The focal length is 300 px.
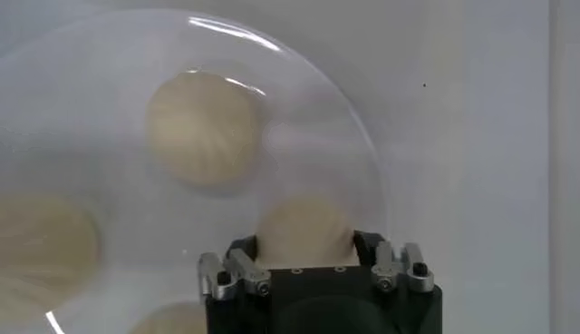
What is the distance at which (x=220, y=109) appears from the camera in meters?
0.216

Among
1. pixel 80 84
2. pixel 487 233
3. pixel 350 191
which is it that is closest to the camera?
pixel 80 84

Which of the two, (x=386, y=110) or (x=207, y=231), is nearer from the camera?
(x=207, y=231)

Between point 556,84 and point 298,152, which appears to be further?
point 556,84

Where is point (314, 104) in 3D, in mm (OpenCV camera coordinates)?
(18, -55, 245)

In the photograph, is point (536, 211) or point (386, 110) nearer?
point (386, 110)

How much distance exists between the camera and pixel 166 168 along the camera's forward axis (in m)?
0.221

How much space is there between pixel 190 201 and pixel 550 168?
14.26 inches

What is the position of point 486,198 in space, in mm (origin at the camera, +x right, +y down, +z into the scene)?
(192, 25, 293)

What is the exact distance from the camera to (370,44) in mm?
274

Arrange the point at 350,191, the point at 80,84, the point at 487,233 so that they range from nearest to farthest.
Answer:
the point at 80,84
the point at 350,191
the point at 487,233

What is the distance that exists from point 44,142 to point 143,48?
9.3 cm

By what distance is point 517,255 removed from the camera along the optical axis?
0.298m

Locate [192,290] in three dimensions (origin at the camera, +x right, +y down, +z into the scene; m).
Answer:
(-0.076, 0.090, 0.226)

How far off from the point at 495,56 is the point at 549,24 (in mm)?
86

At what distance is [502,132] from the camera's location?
30.2 cm

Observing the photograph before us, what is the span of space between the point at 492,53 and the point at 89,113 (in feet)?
1.222

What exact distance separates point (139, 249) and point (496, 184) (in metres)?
0.330

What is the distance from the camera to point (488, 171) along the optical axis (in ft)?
0.970

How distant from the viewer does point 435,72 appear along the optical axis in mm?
288

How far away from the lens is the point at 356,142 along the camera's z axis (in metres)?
0.255

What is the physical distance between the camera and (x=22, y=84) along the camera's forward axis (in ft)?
0.631

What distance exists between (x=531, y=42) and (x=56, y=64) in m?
0.437
